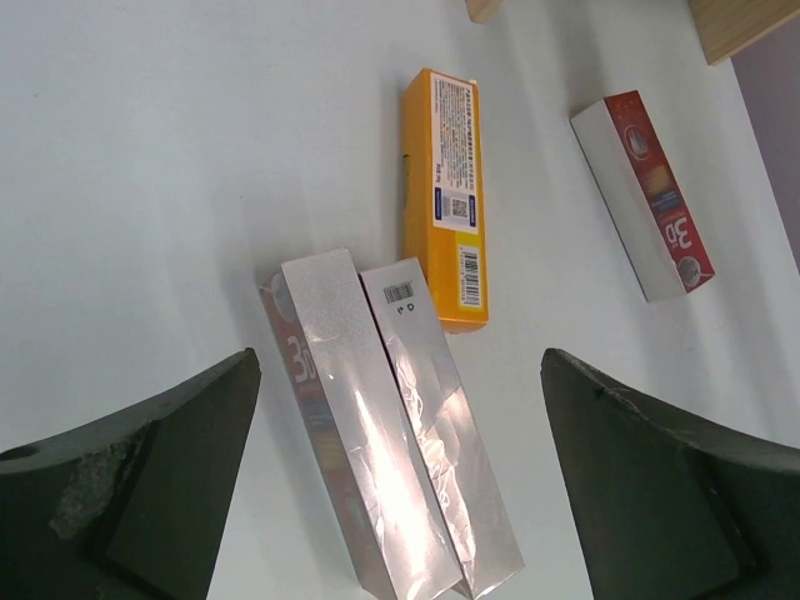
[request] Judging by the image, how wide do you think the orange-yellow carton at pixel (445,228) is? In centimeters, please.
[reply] 5.5
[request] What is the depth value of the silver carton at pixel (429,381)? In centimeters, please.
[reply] 28.2
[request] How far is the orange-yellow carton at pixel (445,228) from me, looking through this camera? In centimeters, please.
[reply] 33.1
